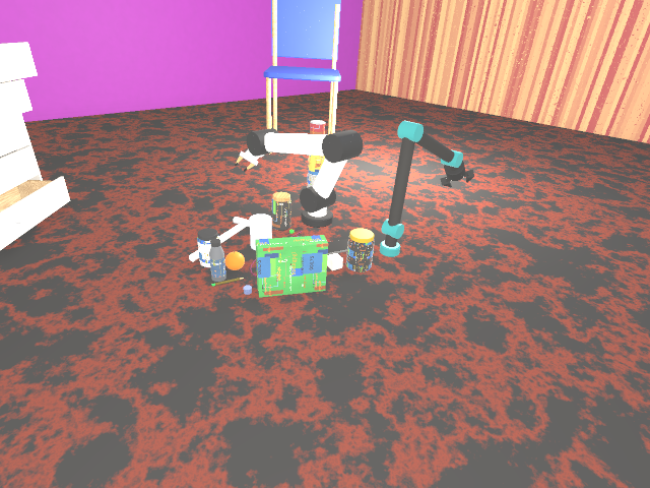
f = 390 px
> What is the distance between the camera and the mug at pixel (260,228)?
1.34 metres
> What's the range from the camera to the box at pixel (291,264)?
1.12 metres
> Would you say pixel (278,232) or pixel (314,284) is farther from the camera?
pixel (278,232)
> Where along the depth axis is the jar at pixel (281,210), counting from the camera?
1.48 metres
> In terms of distance from the camera, does pixel (221,239) exceed pixel (182,437)? Yes or no?
yes
> Which sits in front relative to the camera, pixel (388,224) or pixel (312,240)?
pixel (312,240)
> Can you tell how far pixel (236,219) is from the camera?
1.54 metres
> Straight-line distance, the mug at pixel (260,228) to the jar at pixel (281,210)?
0.17 metres
